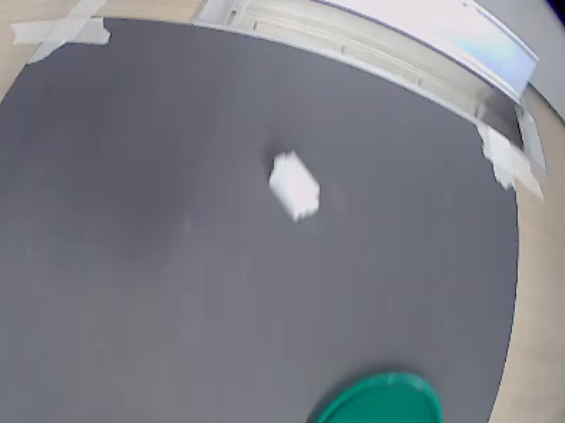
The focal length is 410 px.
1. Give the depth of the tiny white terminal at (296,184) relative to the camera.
Roughly 0.200 m.
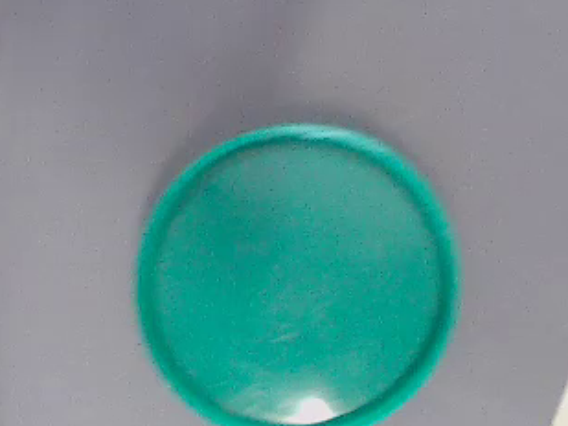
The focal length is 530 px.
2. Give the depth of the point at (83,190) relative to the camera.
Roughly 0.139 m.
